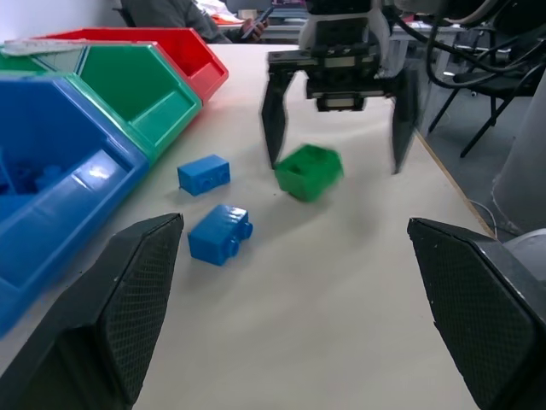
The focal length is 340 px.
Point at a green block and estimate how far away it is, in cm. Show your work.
Position in the image: (309, 172)
Edge pixels: (283, 191), (336, 152)
Size in the image = √((336 − 283)² + (191 − 152)²) = 66 px
Actual size ≈ 4.5 cm
Depth = focal length × actual size / size in the image = 340 × 4.5 / 66 = 23.2 cm
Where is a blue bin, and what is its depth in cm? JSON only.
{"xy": [51, 170], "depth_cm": 19.6}
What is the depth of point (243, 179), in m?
0.251
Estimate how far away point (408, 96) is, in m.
0.216
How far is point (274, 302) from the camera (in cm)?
15.4
